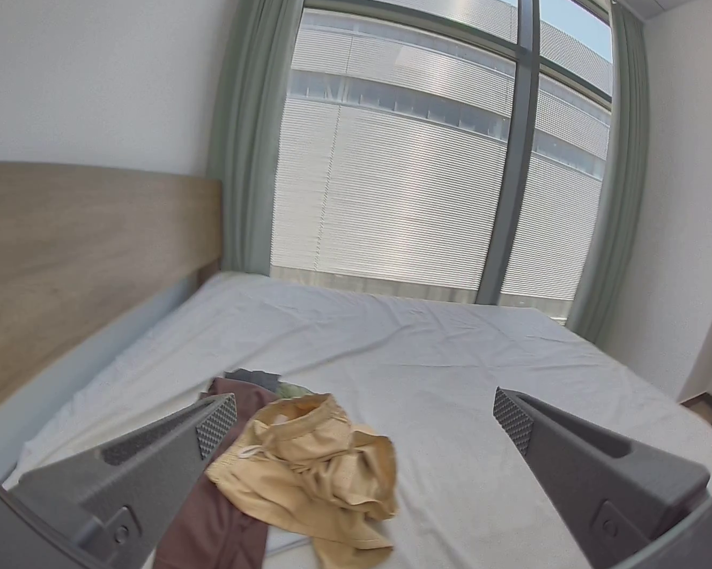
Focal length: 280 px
What's the distance from my viewpoint to the spot at pixel (264, 120)? No need to be exact. Say it as you would aloud.
forty-five inches

please estimate depth for the spot at pixel (416, 7)
No need to be exact. Say it as you would aloud.
forty-seven inches

how far is the spot at pixel (133, 327) from the spot at pixel (416, 7) in real life
No need to be exact. Say it as you would aloud.
eighty-five inches

how far is the spot at pixel (374, 224) from the spot at pixel (466, 25) in real life
No need to be exact. Say it as you would aloud.
fifty-five inches

Find the depth of the spot at pixel (507, 127). No need to be exact. Say it as you would aloud.
fifty-seven inches

How far is the spot at pixel (264, 110) located from the spot at pixel (264, 120)? No need to be exact. Say it as you would aloud.
two inches

